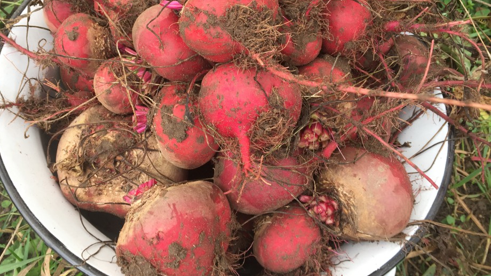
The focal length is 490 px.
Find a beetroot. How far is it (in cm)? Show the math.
Pixel: (107, 161)
Endpoints: (56, 151), (184, 178)
Apparent size = √((184 - 56)² + (178 - 151)²) = 131 px
True size ≈ 11.5 cm
Distance from the camera = focal length · true size / apparent size = 490 · 11.5 / 131 = 43.0 cm
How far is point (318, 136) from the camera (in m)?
0.391
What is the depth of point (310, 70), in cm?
39.1
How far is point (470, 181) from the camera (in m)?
0.559
